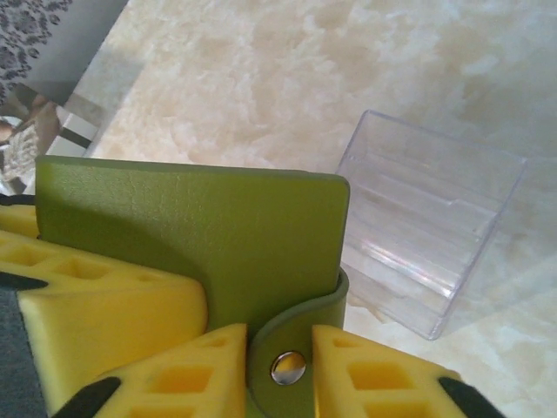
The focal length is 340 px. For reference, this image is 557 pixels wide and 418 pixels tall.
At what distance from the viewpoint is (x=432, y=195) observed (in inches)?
10.33

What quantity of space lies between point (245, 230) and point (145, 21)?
1.697ft

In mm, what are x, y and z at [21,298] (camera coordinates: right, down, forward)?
(-46, 15, 61)

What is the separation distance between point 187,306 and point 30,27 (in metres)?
0.605

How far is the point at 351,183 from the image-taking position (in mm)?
292

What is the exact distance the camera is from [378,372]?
0.071m

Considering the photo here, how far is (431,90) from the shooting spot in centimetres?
28.5

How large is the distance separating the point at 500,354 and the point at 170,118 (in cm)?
38.9

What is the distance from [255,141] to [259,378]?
0.283 m

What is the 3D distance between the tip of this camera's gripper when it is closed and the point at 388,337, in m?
0.184

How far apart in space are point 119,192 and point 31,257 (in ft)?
0.080

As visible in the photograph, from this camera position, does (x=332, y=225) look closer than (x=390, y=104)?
Yes

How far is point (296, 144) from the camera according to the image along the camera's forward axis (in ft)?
1.068

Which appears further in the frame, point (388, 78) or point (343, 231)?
point (388, 78)

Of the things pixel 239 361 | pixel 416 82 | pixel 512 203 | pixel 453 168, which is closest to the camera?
pixel 239 361

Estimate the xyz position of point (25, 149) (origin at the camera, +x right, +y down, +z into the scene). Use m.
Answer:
(-0.333, -0.083, 0.445)

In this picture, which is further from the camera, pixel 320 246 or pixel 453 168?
pixel 453 168

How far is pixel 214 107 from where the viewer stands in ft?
1.252

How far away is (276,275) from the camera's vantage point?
0.089 m

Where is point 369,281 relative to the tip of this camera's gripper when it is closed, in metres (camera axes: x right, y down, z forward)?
(0.069, 0.018, 0.171)

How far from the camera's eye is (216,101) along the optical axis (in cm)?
38.3

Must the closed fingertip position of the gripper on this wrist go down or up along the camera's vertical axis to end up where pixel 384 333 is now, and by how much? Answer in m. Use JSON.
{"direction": "down", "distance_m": 0.054}

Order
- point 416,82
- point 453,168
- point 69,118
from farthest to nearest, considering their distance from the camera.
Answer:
point 69,118 > point 416,82 > point 453,168

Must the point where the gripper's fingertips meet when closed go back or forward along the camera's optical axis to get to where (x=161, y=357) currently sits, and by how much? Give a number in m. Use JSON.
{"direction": "back", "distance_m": 0.022}

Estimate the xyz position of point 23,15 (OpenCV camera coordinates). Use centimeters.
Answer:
(-36.1, -28.0, 48.2)

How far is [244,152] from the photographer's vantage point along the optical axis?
1.140 ft
